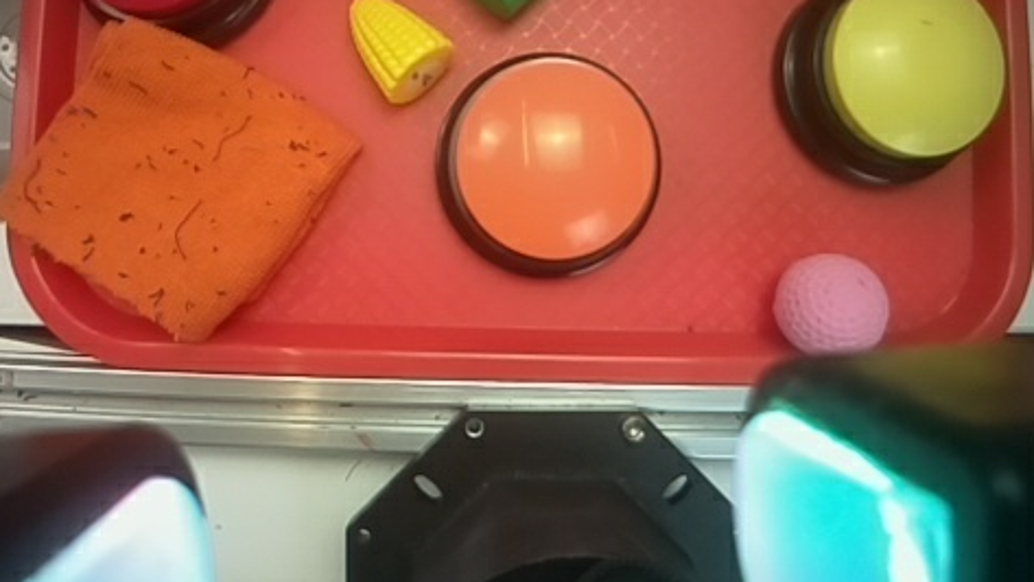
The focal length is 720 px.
What is the true length of the cob at pixel (401, 47), not its size in pixels in cm? Answer: 4.3
how wide the cob at pixel (401, 47) is in cm? Answer: 2.8
Depth of the cob at pixel (401, 47) from the viewer in cm? Answer: 25.9
